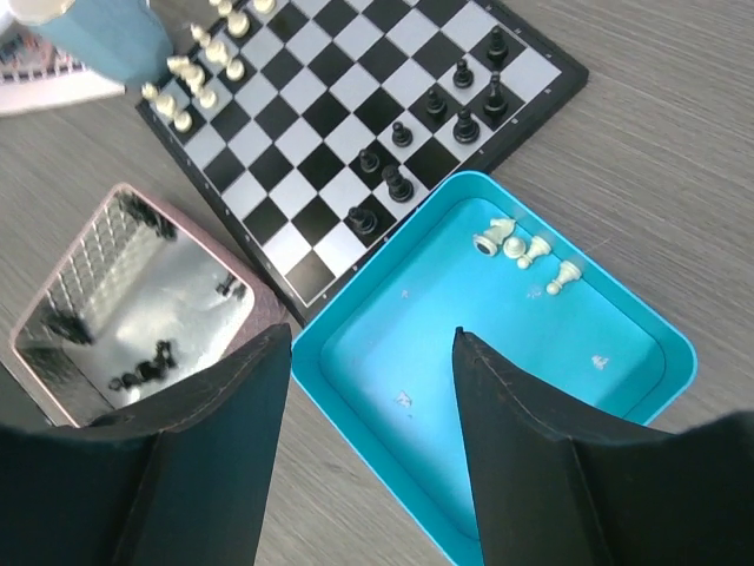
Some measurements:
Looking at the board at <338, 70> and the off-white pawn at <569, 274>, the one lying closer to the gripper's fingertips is the off-white pawn.
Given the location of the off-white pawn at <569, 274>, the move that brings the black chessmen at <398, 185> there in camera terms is 11.5 centimeters right, 6.2 centimeters down and 1.3 centimeters back.
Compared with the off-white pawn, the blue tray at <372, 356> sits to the left in the photo.
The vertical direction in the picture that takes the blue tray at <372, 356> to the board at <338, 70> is up.
